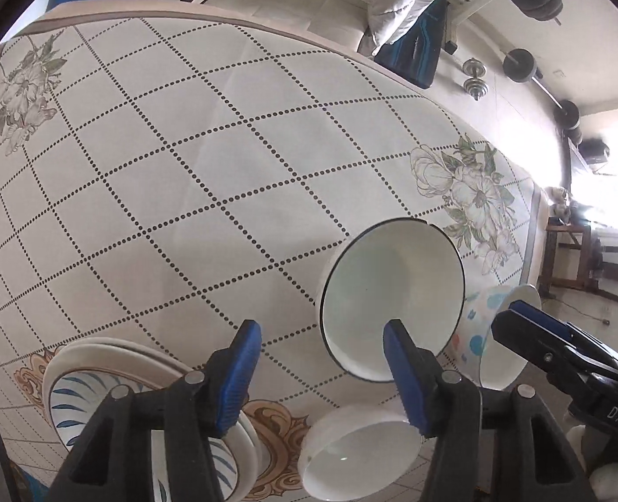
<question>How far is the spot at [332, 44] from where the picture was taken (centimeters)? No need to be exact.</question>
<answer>22 cm</answer>
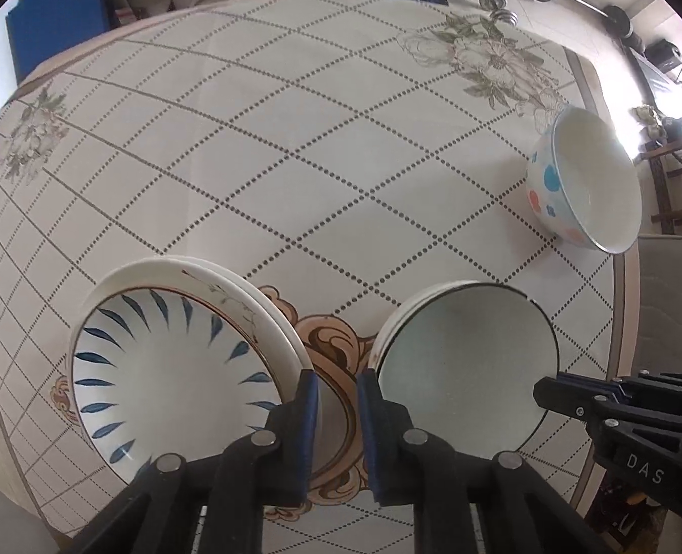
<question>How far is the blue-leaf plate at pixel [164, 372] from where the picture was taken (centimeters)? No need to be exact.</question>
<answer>19 cm</answer>
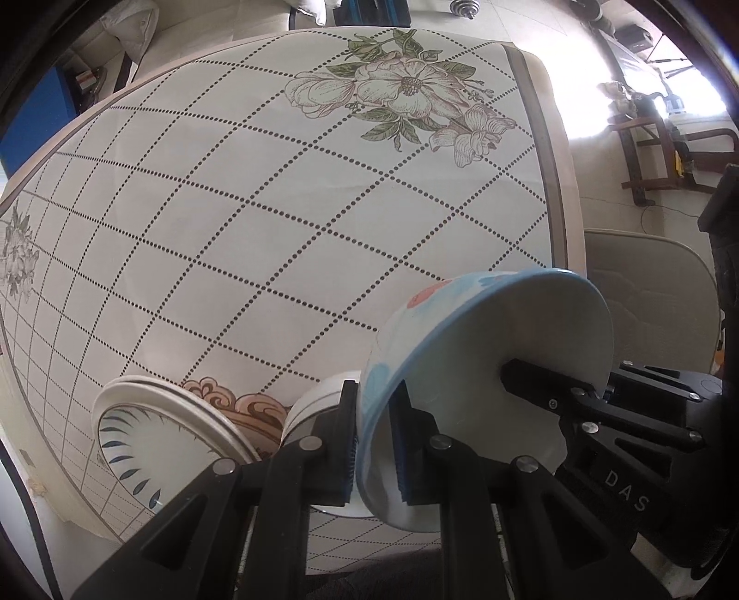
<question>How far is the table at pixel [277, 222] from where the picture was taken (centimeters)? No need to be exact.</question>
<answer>20 cm</answer>
